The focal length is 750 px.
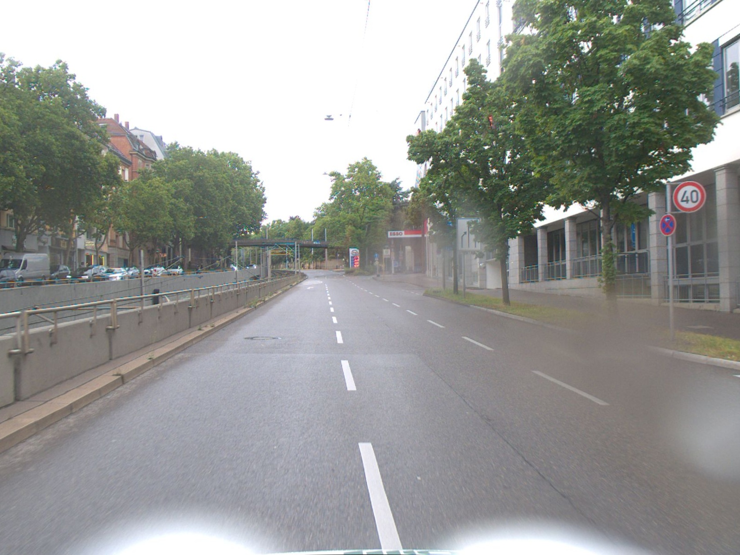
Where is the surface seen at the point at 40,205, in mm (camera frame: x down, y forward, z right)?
(-5464, 59167, -26191)

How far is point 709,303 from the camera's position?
24938mm

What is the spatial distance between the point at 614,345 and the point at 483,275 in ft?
147

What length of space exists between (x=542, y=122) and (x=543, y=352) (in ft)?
23.2

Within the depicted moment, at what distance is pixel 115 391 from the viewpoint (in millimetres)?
9288

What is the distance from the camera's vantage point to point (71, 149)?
60887 millimetres

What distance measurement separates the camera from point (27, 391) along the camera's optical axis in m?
8.03

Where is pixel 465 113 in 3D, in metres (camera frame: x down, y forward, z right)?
(-6.13, 29.23, 3.75)

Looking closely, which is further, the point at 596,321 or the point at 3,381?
the point at 596,321

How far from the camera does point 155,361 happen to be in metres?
11.6

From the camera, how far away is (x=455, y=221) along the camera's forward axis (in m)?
41.8

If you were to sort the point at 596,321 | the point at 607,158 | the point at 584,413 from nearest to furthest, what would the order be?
the point at 584,413 < the point at 607,158 < the point at 596,321

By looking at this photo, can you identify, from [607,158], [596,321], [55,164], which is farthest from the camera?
[55,164]

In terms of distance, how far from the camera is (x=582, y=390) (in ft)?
32.6

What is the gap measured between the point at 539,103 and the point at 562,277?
75.8 ft

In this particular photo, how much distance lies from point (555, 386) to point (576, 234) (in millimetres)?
35061

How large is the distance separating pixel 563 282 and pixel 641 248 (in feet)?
13.9

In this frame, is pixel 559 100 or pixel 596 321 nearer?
pixel 559 100

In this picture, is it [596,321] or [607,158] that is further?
[596,321]

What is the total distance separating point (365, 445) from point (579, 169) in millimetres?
14836

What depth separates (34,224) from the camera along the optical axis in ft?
223

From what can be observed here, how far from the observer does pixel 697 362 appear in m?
13.1

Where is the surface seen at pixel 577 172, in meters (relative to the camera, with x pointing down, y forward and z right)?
(-2.65, 19.78, 5.49)
